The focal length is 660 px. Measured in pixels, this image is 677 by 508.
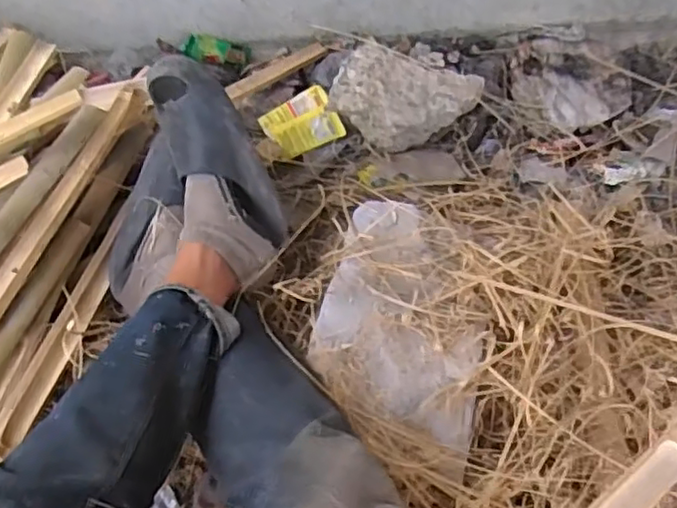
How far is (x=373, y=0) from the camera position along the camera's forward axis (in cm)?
115.5

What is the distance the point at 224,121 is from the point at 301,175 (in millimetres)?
292

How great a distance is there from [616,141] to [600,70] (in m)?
0.175

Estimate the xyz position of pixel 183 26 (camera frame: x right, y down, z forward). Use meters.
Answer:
(-0.269, -0.394, 1.145)

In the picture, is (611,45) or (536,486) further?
(611,45)

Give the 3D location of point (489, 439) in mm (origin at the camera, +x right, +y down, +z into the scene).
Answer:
(170, 209, 745)

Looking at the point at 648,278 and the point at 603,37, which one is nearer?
the point at 648,278

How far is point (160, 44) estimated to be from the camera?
1156 millimetres

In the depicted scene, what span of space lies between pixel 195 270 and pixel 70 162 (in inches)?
9.98

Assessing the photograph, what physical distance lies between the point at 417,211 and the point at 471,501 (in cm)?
36.6

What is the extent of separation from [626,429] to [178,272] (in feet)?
1.701

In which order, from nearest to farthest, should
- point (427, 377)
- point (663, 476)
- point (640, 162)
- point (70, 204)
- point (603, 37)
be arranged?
point (663, 476), point (427, 377), point (70, 204), point (640, 162), point (603, 37)

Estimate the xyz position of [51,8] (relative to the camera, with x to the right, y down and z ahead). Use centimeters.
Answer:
(-48.1, -41.2, 110.3)

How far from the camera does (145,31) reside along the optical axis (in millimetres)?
1150

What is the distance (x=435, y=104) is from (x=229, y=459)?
0.662 meters

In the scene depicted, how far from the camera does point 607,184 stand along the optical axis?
3.392 feet

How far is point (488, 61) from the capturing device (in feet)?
3.837

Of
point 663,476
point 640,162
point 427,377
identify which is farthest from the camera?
point 640,162

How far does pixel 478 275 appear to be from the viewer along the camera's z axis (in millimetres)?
768

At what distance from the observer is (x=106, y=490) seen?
1.726 feet

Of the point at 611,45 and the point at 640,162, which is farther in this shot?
the point at 611,45

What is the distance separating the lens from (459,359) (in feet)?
2.467

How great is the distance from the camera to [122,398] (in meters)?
0.588
